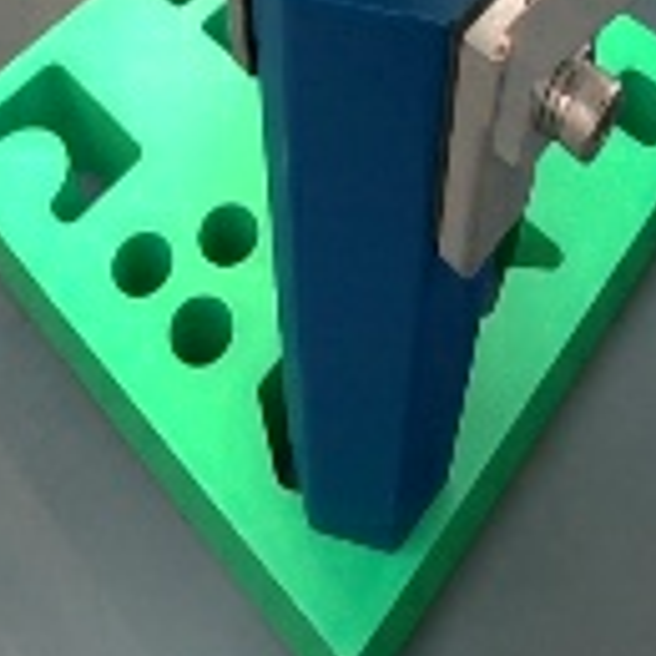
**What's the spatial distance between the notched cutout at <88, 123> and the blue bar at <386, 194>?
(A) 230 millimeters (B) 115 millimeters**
A

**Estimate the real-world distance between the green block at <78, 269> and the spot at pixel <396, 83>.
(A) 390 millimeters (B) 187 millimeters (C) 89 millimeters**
B

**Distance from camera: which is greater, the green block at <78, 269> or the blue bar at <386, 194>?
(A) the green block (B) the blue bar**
A

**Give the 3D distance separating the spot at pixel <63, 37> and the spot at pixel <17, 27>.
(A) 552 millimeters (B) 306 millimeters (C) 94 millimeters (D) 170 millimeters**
C

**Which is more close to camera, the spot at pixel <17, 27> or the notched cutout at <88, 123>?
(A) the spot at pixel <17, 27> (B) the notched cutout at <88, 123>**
B

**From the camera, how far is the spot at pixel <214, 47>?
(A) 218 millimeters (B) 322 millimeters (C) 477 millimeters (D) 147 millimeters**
B

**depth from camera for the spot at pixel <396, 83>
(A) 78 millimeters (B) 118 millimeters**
B

